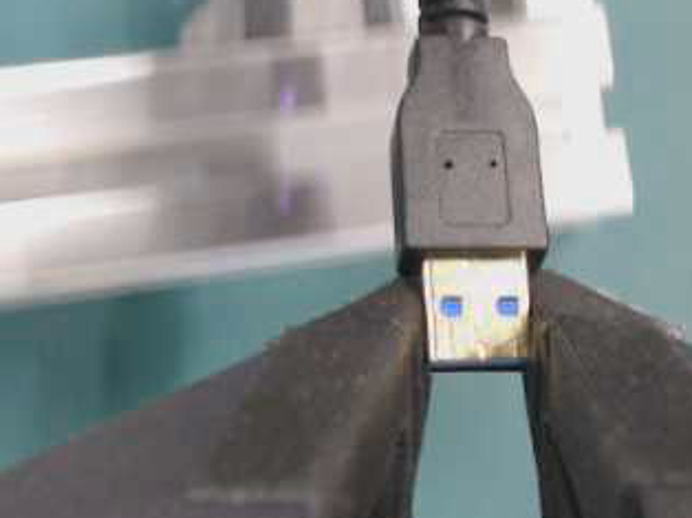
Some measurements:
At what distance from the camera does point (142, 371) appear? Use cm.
Around 21.9 centimeters.
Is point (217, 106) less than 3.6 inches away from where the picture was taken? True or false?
False.
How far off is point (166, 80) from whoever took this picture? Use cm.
Around 19.2 centimeters.
